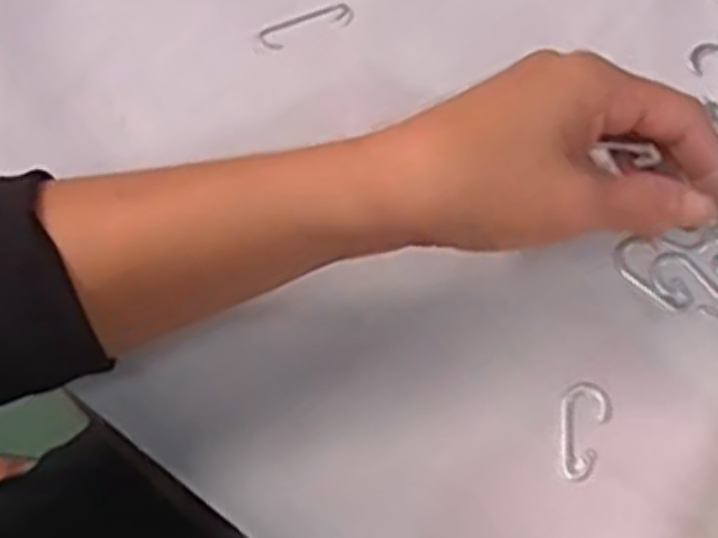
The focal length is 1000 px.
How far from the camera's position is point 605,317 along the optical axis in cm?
39.8

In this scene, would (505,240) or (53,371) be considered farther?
(53,371)

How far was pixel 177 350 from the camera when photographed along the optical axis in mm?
395

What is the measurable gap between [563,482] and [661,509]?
0.125 ft

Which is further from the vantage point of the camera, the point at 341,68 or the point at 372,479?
the point at 341,68

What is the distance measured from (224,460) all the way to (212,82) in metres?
0.158

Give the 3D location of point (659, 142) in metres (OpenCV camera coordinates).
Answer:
(0.100, -0.042, 0.331)

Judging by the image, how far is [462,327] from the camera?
0.399m

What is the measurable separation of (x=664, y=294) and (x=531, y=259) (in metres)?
0.055

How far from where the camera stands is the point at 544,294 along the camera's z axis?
1.316 ft

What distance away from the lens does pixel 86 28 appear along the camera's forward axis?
1.426 feet

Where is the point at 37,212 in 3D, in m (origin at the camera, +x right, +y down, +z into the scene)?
(-0.100, -0.018, 0.316)

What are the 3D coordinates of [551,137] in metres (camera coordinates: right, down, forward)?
(0.059, -0.041, 0.307)

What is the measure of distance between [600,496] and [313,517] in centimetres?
10.9

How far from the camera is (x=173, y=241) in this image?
0.313 metres

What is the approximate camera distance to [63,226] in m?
0.315

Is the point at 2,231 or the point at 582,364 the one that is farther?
the point at 582,364

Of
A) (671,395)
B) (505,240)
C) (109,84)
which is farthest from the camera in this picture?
(109,84)

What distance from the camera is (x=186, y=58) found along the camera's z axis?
0.429 meters

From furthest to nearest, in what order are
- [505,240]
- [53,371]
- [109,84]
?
[109,84]
[53,371]
[505,240]

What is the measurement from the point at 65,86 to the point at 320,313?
149 mm

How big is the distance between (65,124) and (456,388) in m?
0.198

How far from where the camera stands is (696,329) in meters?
0.394
